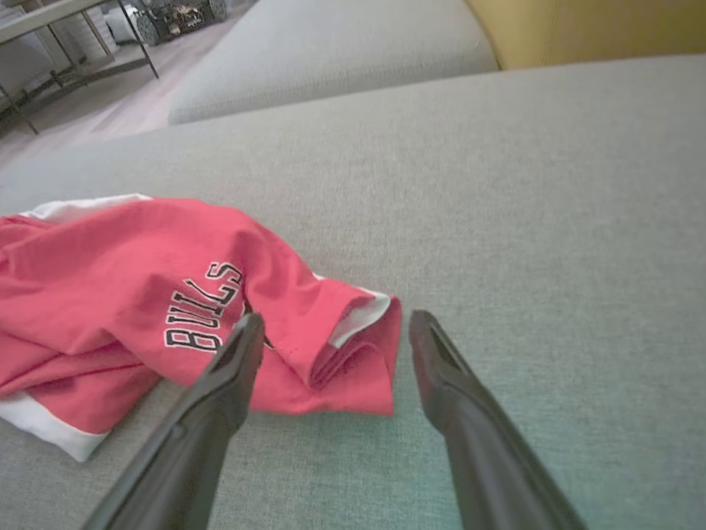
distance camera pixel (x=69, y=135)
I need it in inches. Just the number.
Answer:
67.4
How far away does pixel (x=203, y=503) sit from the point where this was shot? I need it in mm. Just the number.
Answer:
63
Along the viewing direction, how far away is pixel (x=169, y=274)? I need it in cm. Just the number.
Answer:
16.8
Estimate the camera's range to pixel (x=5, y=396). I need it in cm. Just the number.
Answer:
18.1
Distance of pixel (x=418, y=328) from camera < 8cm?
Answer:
nope
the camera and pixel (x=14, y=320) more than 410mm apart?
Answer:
nope
